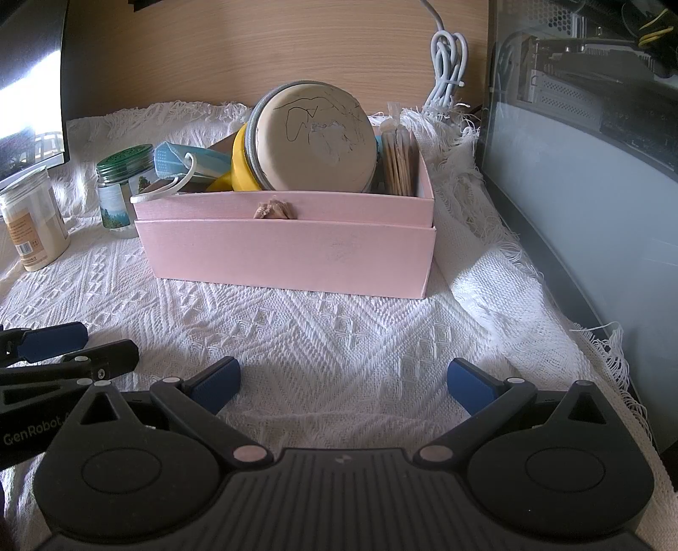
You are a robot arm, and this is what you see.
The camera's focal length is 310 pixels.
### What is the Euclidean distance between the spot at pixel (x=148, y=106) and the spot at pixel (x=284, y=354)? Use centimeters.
Roughly 44.9 centimeters.

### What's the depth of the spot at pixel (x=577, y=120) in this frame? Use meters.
Estimated at 0.142 meters.

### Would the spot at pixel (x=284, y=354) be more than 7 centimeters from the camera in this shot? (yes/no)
yes

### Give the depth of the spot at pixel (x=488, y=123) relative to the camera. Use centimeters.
The spot at pixel (x=488, y=123) sits about 28.3 centimeters away.

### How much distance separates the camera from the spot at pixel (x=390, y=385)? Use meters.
Maybe 0.146 meters.

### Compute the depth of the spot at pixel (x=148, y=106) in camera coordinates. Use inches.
The spot at pixel (x=148, y=106) sits about 14.1 inches away.

